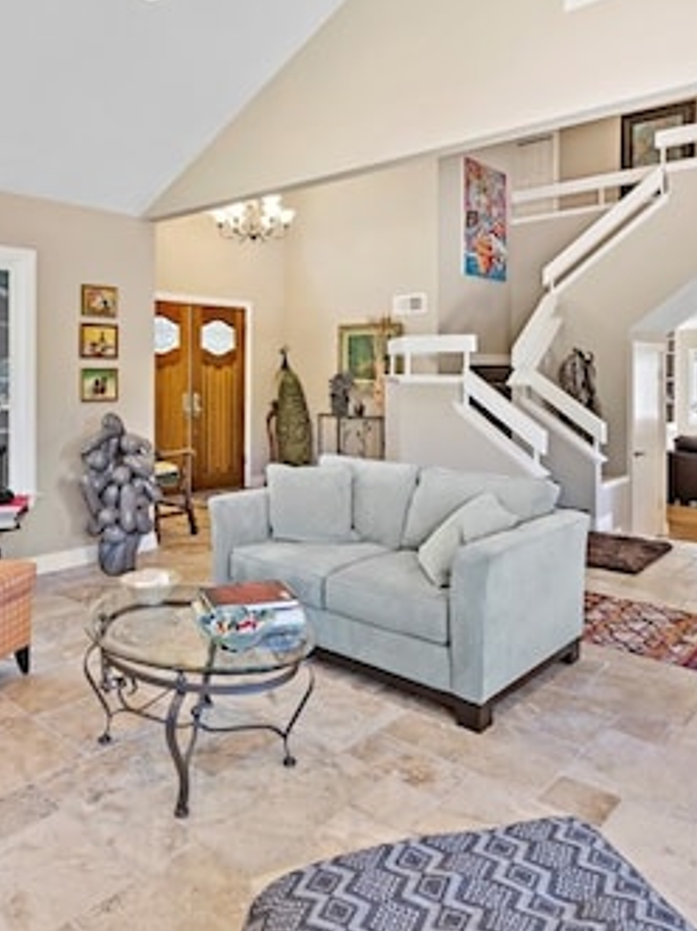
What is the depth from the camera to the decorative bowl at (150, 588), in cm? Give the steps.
Edges: (120, 587), (175, 581)
Physical size across the view ≈ 23.2 cm
Size in pixels = √((175 − 120)² + (587 − 581)²) = 55 px
Focal length ≈ 720 px
Depth = focal length × physical size / size in pixels = 720 × 23.2 / 55 = 303.7 cm
